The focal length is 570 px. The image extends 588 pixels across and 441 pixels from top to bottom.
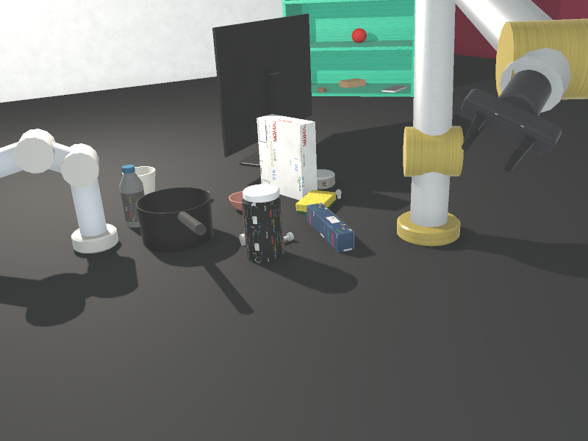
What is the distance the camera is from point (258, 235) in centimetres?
116.3

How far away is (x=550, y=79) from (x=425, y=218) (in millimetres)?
544

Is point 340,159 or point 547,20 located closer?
point 547,20

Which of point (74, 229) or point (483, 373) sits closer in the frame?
point (483, 373)

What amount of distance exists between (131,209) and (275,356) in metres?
0.662

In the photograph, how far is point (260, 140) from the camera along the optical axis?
156.7cm

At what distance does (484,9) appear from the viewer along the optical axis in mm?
877

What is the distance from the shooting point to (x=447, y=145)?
1161 millimetres

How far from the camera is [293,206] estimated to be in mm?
1490

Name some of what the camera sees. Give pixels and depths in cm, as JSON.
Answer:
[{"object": "jar", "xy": [263, 223], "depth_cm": 115.1}, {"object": "box", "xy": [287, 154], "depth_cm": 150.5}, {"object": "monitor", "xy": [261, 77], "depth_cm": 174.9}, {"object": "bottle", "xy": [130, 195], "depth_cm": 137.0}]

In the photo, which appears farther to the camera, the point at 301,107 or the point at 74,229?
the point at 301,107

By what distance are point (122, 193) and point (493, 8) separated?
92.2 centimetres

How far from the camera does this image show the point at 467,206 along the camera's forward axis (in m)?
1.432

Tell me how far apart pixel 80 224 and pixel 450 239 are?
823 mm

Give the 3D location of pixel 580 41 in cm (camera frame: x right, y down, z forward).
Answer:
(36.8, -23.0, 72.8)

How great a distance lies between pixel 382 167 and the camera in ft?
5.793

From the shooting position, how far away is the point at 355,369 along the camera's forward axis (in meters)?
0.853

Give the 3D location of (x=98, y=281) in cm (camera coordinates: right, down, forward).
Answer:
(-39.7, 12.4, 114.8)
